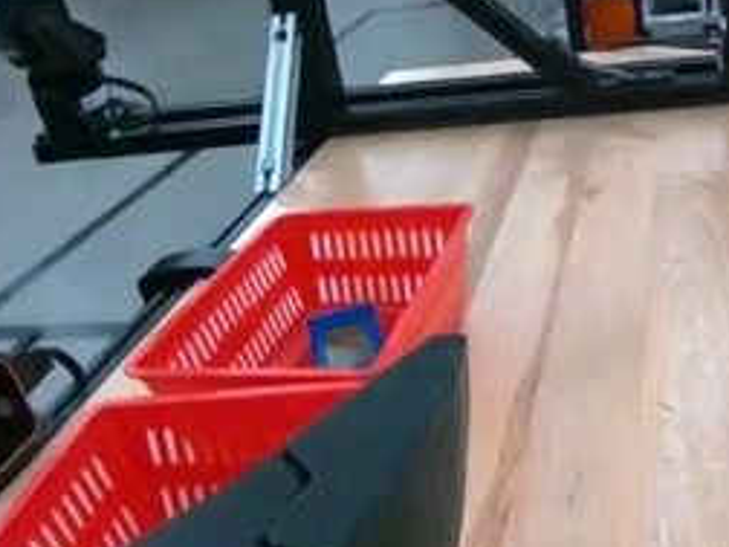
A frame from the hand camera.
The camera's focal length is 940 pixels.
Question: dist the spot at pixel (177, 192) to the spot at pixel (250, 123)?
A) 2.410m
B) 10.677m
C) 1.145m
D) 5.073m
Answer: A

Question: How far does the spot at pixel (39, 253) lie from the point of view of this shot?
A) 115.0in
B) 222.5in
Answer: A

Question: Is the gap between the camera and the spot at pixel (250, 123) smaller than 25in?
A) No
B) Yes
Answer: A

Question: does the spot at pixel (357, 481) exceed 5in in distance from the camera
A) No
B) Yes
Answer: A

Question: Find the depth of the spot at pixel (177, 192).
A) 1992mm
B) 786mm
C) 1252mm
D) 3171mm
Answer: D

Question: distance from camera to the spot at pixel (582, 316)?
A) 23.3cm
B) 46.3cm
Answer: B

